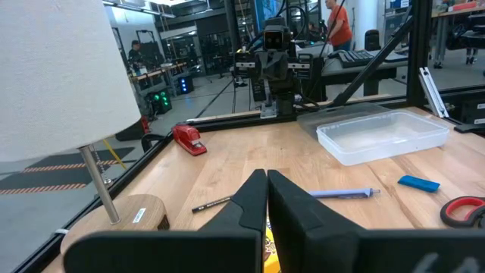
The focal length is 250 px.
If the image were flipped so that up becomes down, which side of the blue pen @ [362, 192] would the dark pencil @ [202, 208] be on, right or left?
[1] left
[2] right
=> 1
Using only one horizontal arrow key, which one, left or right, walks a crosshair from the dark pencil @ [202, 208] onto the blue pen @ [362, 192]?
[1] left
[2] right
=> 2
